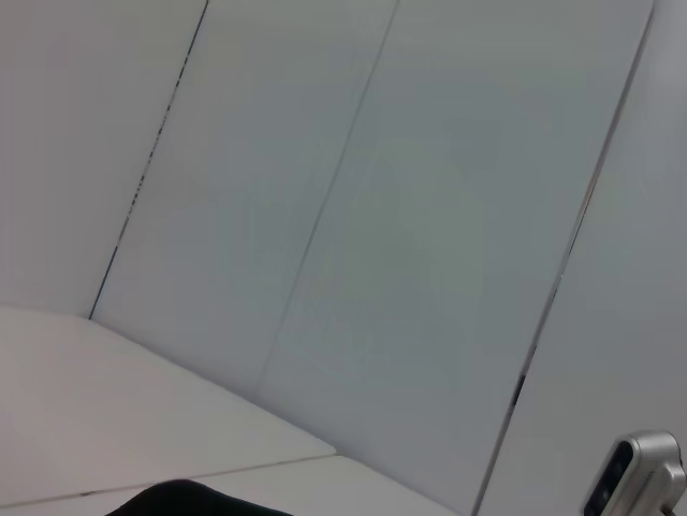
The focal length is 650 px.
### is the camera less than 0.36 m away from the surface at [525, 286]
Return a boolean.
False

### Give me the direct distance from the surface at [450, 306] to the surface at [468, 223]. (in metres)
Around 0.121 m, point to point.

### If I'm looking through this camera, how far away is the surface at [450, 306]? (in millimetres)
It's 917 mm away.

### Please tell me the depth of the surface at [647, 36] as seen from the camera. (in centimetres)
About 85.2 cm.

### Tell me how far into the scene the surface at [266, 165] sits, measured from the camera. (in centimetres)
Around 109.2 cm.

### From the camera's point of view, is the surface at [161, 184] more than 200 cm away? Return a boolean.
False

